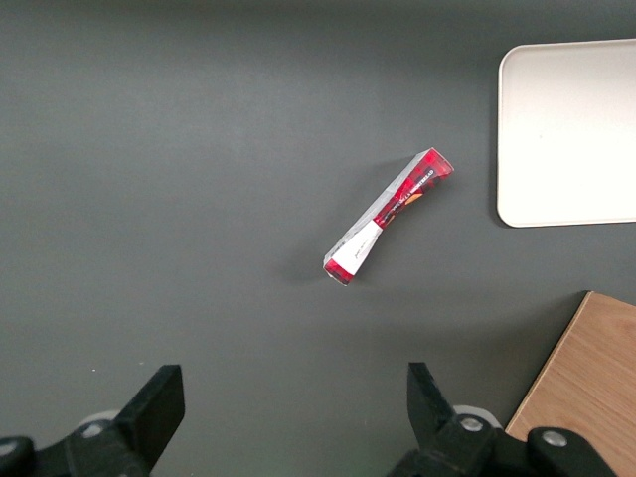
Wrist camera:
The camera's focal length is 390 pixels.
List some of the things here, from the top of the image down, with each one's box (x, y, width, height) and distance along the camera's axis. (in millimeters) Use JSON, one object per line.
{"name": "white tray", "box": [498, 40, 138, 187], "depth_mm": 582}
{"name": "red and white box", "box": [323, 148, 130, 137], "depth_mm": 488}
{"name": "brown wooden board", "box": [507, 292, 129, 184], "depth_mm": 539}

